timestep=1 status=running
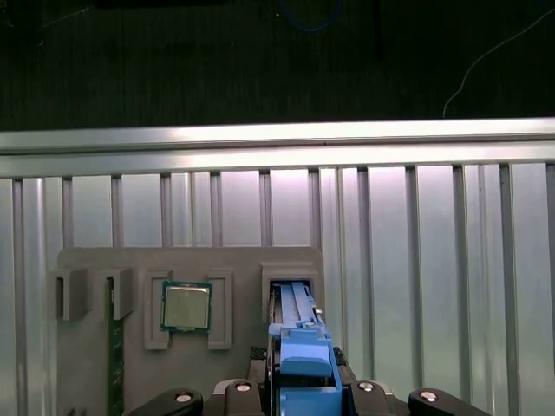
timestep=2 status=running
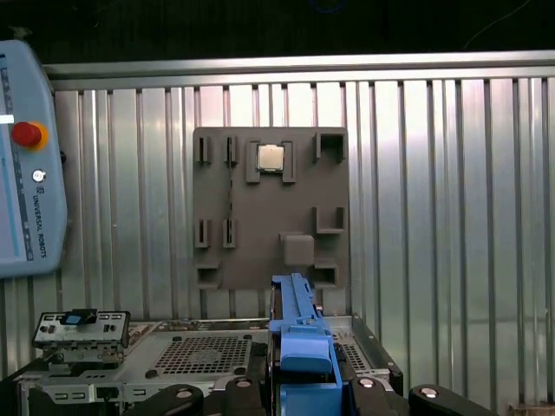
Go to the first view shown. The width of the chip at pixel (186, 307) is 0.037 meters.
